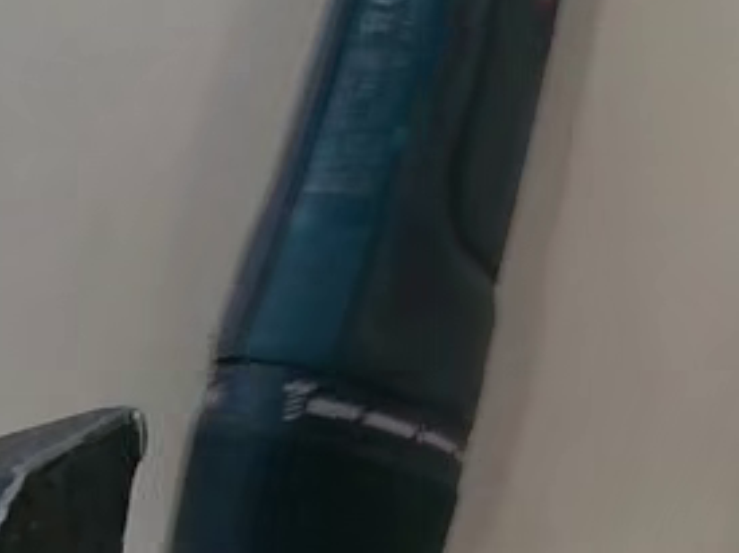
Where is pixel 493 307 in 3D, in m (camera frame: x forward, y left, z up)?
(0.152, -0.018, -0.005)

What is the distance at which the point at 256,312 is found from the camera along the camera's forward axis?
0.14 metres

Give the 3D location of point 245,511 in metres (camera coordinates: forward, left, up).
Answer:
(0.135, 0.015, -0.030)

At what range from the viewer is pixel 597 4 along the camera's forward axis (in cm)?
18.3

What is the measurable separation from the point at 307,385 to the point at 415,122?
40 millimetres

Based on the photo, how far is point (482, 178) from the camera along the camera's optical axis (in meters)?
0.15

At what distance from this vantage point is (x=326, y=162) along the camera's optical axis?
5.81 inches

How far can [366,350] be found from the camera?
5.44 inches

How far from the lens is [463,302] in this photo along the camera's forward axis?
0.14 metres

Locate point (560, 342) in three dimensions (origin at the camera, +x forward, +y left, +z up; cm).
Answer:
(16.2, -3.0, -1.0)

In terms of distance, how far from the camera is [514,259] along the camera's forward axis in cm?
16.9

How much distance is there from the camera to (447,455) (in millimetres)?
141

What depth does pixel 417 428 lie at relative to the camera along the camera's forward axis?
13.9 centimetres
